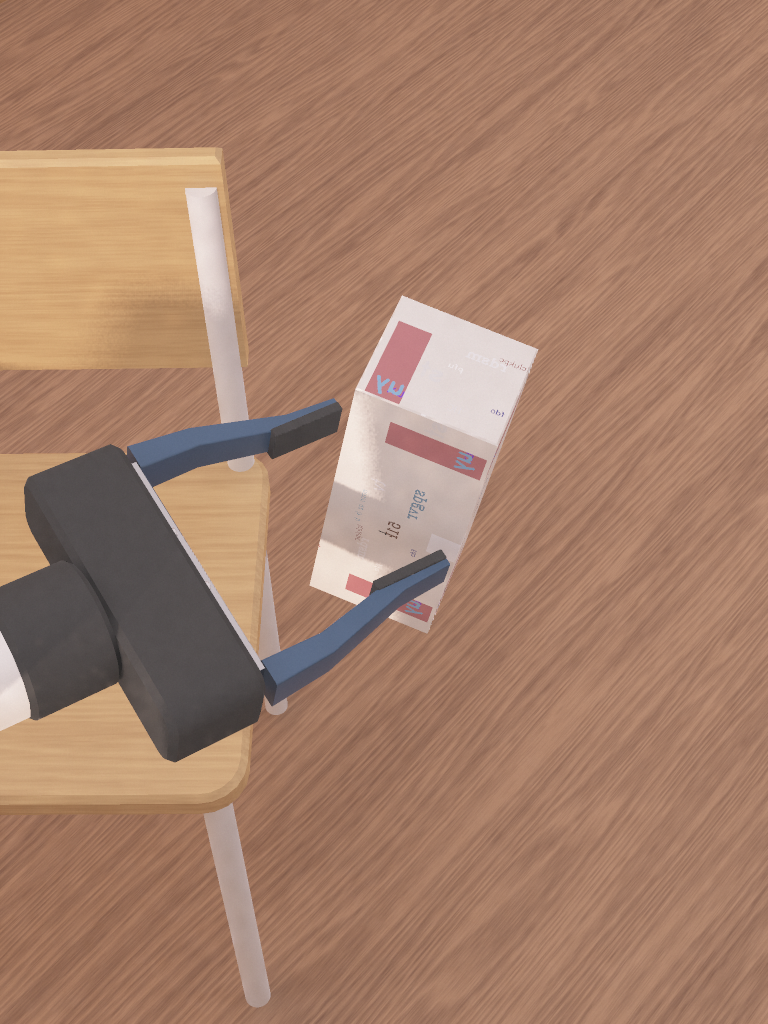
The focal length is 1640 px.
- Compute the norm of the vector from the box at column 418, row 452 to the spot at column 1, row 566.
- roughly 0.92 m
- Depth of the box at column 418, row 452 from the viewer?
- roughly 0.80 m
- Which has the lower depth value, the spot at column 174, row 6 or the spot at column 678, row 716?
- the spot at column 678, row 716
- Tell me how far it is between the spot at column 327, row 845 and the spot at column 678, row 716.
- roughly 0.46 m
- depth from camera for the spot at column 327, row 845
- roughly 1.93 m
